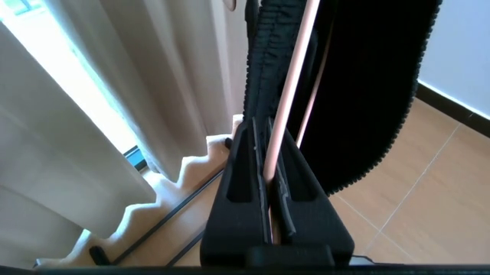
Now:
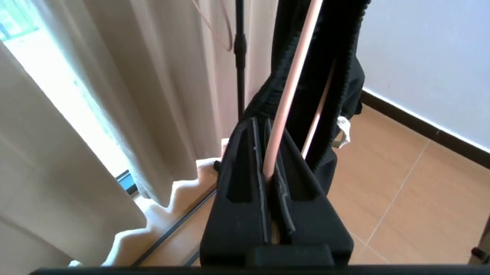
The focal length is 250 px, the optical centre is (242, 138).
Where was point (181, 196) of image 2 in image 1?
[191, 172]
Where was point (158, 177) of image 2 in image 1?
[166, 153]
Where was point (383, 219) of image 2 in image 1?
[400, 206]
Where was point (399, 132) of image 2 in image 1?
[426, 114]
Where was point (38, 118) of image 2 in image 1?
[35, 89]
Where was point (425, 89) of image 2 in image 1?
[462, 66]
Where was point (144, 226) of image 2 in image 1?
[153, 201]
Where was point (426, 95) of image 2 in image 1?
[463, 72]
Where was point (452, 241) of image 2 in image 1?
[475, 233]
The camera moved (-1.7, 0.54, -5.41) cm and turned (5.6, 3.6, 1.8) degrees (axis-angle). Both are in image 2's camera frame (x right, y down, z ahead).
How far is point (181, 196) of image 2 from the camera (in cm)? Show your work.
In image 1: (191, 172)
Lens distortion: small
Without the rotation = (191, 172) rotated by (-5.6, -3.6, -1.8) degrees = (175, 200)
Parallax in x = 175 - 181 = -6 px, too small to triangulate
Depth by eye ≈ 123.3 cm
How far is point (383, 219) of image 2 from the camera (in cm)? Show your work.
In image 1: (400, 206)
Lens distortion: small
Without the rotation = (400, 206) rotated by (-5.6, -3.6, -1.8) degrees = (386, 225)
Parallax in y = 225 - 219 = 6 px, too small to triangulate
Depth by eye ≈ 116.8 cm
